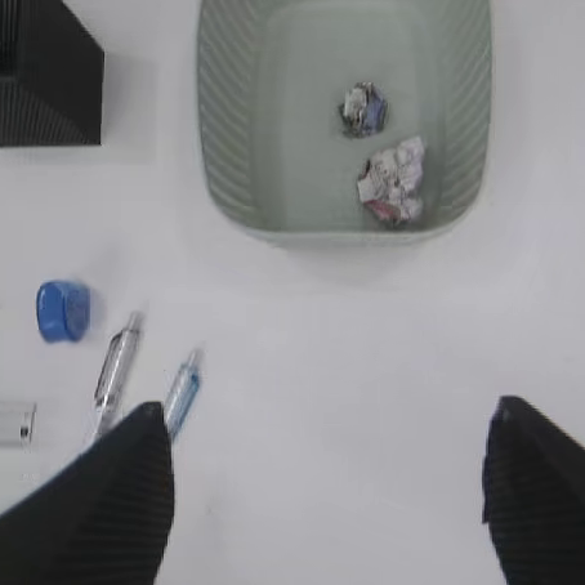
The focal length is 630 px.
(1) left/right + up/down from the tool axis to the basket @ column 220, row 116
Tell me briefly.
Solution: 56 millimeters to the left and 8 millimeters up, roughly.
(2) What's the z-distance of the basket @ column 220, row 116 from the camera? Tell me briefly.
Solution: Roughly 375 millimeters.
